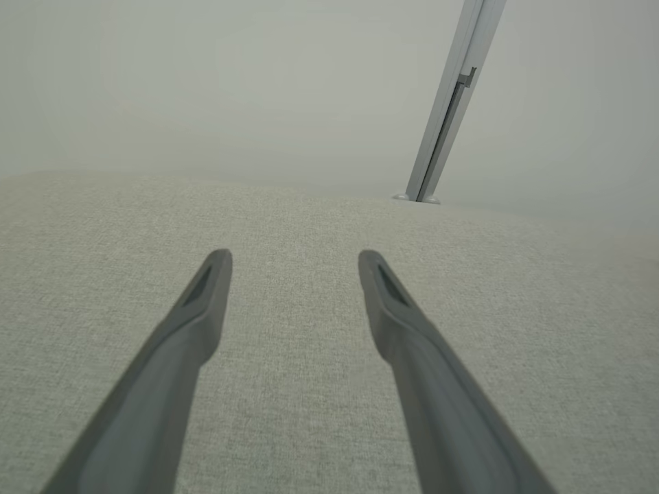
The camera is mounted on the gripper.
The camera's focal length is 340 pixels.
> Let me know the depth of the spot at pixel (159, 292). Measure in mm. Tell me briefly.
239 millimeters, roughly.
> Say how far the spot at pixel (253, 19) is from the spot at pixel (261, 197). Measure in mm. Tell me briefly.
373 millimeters
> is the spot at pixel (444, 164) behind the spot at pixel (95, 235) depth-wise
Yep.
